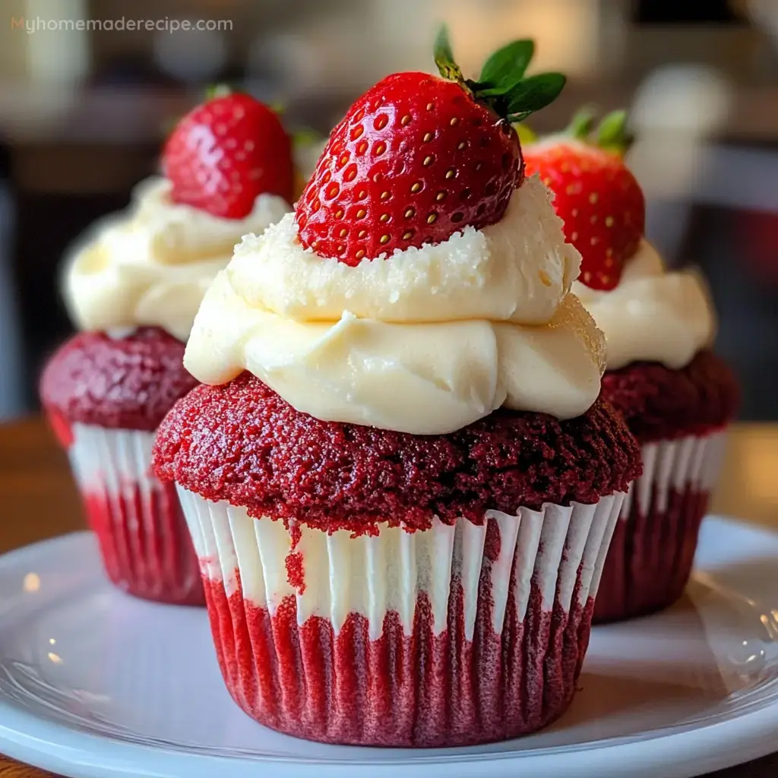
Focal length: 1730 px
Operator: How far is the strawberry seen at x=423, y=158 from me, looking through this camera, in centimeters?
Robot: 26.1
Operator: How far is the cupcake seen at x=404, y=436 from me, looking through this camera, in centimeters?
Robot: 26.1
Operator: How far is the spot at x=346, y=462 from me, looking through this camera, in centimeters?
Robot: 26.0
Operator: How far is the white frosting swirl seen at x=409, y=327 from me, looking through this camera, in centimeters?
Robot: 26.4
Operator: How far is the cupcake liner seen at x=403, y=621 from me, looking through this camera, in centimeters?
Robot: 27.4
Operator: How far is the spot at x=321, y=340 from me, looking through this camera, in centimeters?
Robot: 26.0
